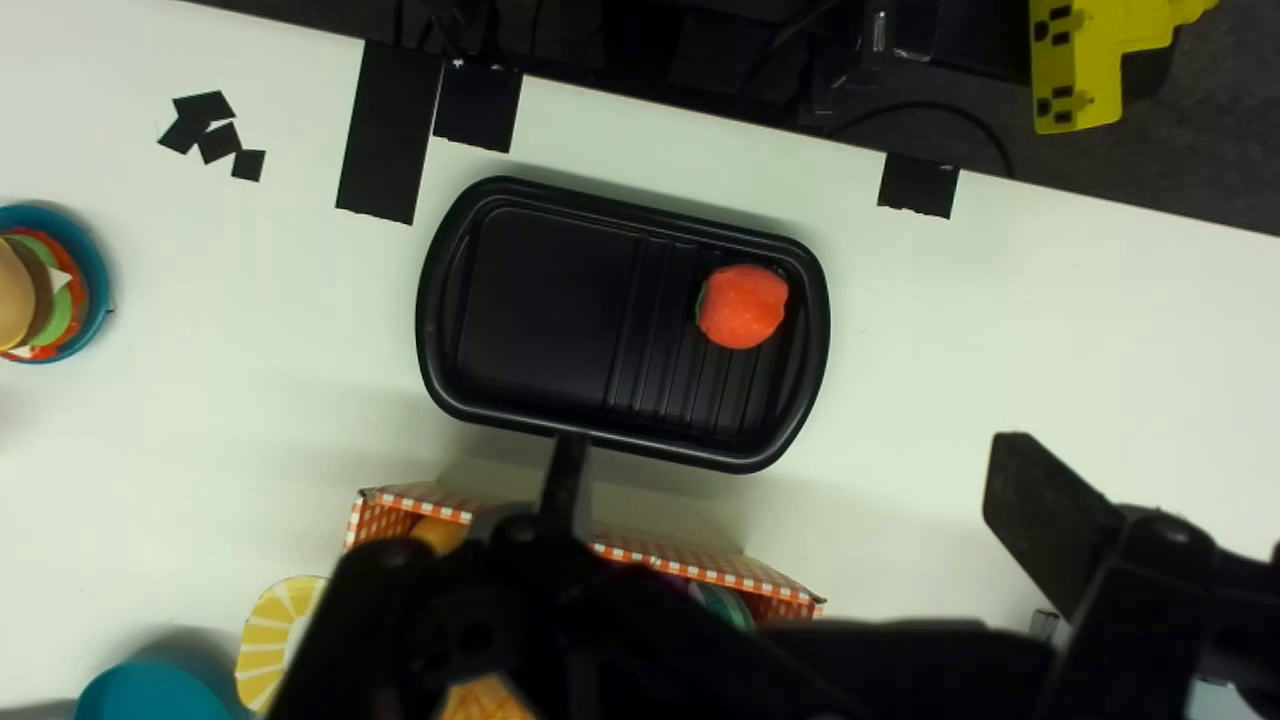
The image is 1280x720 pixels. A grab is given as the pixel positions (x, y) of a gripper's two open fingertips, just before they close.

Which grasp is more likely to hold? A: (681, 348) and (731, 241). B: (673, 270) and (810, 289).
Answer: B

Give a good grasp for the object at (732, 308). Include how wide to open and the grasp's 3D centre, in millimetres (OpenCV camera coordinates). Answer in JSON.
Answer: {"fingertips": [[718, 361], [758, 250]], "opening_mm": 73, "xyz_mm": [61, -35, 460]}

